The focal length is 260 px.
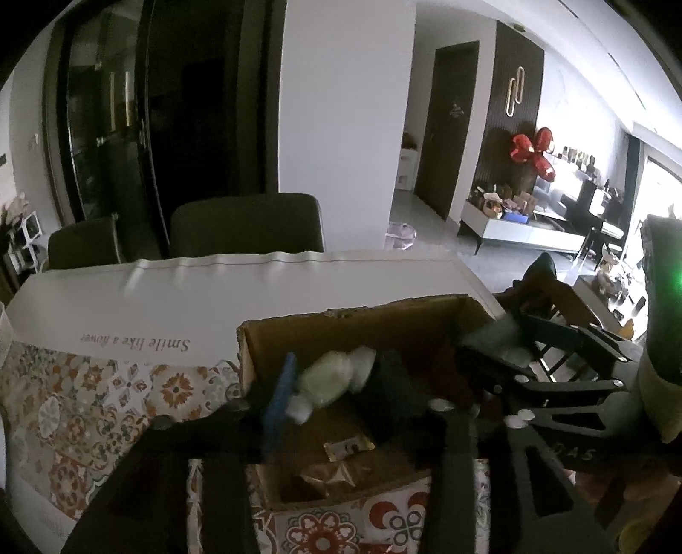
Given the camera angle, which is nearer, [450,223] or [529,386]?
[529,386]

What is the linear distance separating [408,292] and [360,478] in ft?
1.133

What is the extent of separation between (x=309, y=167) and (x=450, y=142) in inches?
81.64

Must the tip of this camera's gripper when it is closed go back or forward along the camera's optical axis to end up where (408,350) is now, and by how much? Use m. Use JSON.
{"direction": "forward", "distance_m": 0.155}

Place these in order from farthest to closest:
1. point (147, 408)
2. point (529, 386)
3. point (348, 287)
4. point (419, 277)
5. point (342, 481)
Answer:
1. point (419, 277)
2. point (348, 287)
3. point (147, 408)
4. point (342, 481)
5. point (529, 386)

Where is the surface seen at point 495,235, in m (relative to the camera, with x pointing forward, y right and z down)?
(1.988, 1.400, -0.484)

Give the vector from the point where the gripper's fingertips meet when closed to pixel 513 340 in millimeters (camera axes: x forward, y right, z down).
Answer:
(33, 132, 3)

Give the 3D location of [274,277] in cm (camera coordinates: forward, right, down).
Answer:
(49.7, -12.3, -2.4)

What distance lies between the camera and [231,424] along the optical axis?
69 mm

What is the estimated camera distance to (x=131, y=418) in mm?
240

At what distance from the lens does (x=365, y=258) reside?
0.574 metres

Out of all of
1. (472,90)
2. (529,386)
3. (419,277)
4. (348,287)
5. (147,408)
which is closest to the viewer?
(529,386)

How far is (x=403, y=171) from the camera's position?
3144 mm

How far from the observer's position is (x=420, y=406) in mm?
79

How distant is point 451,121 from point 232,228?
2.827 metres

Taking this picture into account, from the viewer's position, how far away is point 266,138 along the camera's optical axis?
1011mm

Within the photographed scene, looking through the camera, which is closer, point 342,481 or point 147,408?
point 342,481

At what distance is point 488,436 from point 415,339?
0.708 feet

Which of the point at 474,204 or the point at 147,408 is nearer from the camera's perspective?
the point at 147,408

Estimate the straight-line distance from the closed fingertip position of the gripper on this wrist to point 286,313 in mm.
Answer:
309

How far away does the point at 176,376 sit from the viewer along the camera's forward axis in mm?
307

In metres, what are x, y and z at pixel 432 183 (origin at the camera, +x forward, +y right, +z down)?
(2.822, 1.139, -1.273)

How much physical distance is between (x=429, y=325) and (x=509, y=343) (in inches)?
4.30

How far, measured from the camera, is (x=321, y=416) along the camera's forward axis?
0.284 meters

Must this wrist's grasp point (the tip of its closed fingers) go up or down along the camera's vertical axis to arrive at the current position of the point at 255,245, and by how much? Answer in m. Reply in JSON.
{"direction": "up", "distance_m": 0.136}

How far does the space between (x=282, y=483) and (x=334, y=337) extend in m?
0.171

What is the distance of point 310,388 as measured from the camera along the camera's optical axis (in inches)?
4.40
